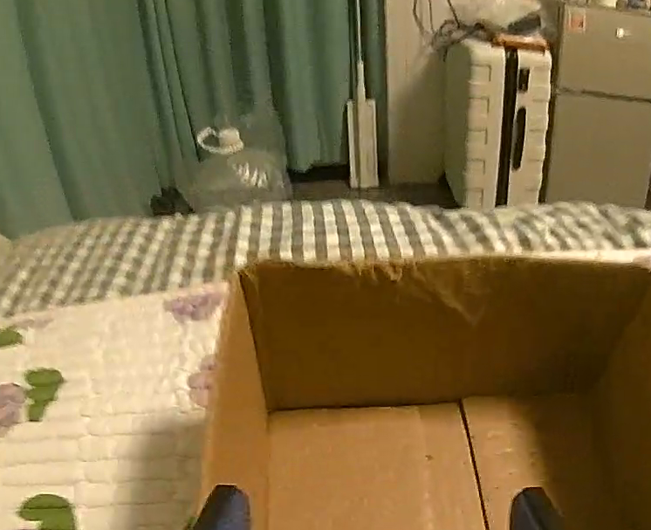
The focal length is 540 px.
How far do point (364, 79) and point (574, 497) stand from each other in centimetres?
197.4

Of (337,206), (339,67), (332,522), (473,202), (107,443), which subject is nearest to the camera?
(332,522)

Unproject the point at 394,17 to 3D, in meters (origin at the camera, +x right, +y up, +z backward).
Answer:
(0.232, 0.937, -1.859)

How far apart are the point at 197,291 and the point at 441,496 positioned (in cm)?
22.7

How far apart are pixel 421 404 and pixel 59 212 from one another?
138.6 centimetres

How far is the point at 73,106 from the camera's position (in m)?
1.472

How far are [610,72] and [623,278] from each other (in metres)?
1.573

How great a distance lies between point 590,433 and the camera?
0.947 feet

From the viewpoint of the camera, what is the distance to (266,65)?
6.683ft

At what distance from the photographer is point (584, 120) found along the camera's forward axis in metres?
1.574

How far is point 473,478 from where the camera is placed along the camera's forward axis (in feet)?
0.895

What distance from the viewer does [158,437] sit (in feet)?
0.979

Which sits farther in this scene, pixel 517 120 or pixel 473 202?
pixel 473 202

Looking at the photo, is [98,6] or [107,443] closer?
[107,443]

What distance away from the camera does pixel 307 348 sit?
0.902 feet

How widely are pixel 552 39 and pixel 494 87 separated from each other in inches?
10.52

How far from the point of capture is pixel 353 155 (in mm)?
2160

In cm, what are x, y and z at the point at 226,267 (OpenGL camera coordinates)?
(-7.8, -0.1, -41.9)

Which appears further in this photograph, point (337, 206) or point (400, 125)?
point (400, 125)

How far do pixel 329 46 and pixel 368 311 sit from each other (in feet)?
6.382

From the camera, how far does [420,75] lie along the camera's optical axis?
6.427ft

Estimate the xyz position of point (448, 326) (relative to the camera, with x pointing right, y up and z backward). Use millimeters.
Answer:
(63, -31, -272)

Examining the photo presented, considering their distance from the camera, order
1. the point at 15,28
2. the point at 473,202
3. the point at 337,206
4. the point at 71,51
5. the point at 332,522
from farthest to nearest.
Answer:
the point at 473,202 > the point at 71,51 > the point at 15,28 > the point at 337,206 > the point at 332,522
